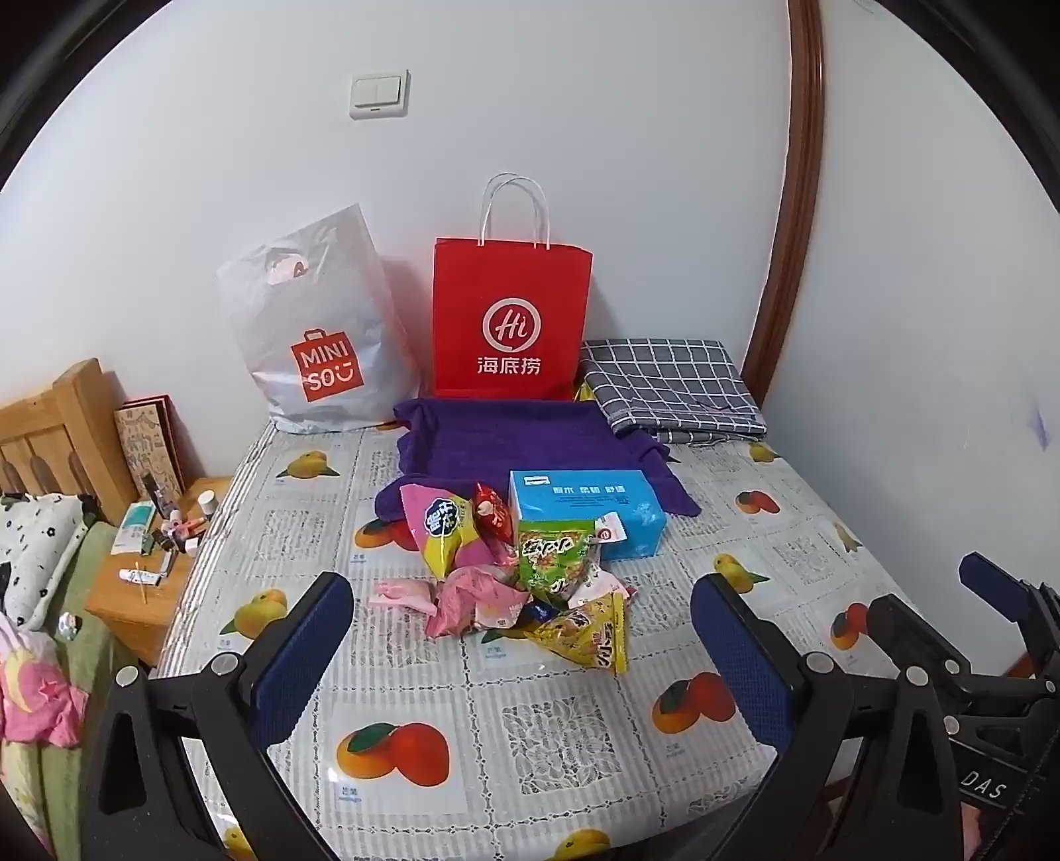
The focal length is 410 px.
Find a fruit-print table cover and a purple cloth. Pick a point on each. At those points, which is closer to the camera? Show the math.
Fruit-print table cover: at (469, 748), depth ≈ 24.0 cm
Purple cloth: at (458, 444), depth ≈ 56.7 cm
Comparison: 24.0 < 56.7
Answer: fruit-print table cover
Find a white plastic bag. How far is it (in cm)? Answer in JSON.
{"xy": [322, 342], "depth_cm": 48.6}
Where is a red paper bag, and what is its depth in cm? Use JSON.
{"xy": [509, 303], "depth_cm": 54.6}
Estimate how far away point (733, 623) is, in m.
0.08
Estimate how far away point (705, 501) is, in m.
0.51
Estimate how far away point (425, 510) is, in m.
0.38
